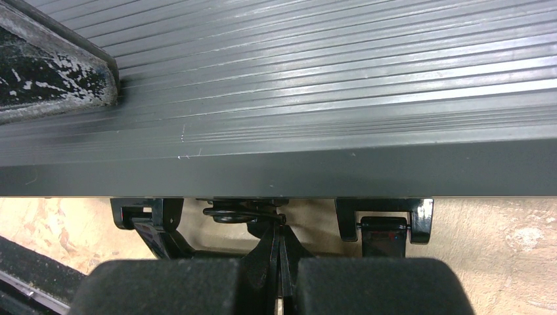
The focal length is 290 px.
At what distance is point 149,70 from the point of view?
0.300 feet

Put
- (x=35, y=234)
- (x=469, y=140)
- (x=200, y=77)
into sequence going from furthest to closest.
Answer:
(x=35, y=234)
(x=200, y=77)
(x=469, y=140)

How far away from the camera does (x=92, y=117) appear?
0.318 feet

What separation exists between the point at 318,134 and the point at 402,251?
0.076 meters

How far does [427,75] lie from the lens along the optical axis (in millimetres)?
67

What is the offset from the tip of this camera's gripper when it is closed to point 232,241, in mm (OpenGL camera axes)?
(-30, -15, -36)

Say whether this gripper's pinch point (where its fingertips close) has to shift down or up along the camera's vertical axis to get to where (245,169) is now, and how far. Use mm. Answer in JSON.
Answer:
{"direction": "up", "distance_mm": 34}

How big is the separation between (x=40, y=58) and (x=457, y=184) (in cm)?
11.2

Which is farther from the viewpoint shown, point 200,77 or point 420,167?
point 200,77

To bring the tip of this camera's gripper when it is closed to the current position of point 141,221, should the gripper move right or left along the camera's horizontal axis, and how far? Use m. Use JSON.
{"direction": "left", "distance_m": 0.073}

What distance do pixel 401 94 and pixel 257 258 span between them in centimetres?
6.5

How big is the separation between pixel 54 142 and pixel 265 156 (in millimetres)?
81

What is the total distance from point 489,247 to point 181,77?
0.158 meters

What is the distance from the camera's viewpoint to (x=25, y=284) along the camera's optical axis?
0.797ft

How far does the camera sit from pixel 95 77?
0.085 m

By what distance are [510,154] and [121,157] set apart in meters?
0.103

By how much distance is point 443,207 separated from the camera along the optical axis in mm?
147

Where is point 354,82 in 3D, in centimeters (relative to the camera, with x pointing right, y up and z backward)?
(1.8, 2.0, -7.2)

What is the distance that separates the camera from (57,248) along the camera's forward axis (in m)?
0.230

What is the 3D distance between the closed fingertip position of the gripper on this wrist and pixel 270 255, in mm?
51

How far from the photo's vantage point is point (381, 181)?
70mm

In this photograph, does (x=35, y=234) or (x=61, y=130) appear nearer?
(x=61, y=130)

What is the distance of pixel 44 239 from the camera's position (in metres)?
0.236

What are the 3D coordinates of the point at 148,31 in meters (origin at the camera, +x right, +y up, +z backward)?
(-0.045, 0.043, -0.094)

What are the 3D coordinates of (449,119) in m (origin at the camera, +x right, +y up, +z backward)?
(0.038, 0.009, -0.064)

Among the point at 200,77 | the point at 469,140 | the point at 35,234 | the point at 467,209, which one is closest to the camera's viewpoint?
the point at 469,140

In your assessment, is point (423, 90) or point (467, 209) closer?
point (423, 90)
